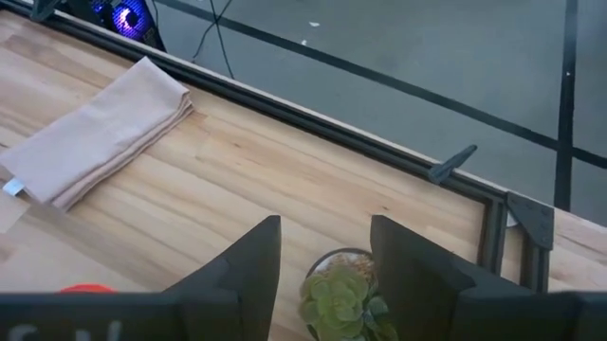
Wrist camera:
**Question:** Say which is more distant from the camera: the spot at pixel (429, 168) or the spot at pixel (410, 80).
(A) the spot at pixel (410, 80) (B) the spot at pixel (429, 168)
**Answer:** (A) the spot at pixel (410, 80)

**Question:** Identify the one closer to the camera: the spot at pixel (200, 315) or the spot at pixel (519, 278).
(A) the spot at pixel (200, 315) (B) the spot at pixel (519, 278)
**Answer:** (A) the spot at pixel (200, 315)

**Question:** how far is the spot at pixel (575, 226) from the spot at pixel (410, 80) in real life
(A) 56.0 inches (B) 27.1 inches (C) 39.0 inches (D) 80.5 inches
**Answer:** (A) 56.0 inches

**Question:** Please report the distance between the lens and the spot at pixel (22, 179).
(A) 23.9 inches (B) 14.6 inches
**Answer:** (B) 14.6 inches

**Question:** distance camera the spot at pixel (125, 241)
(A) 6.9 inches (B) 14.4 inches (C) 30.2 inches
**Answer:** (B) 14.4 inches

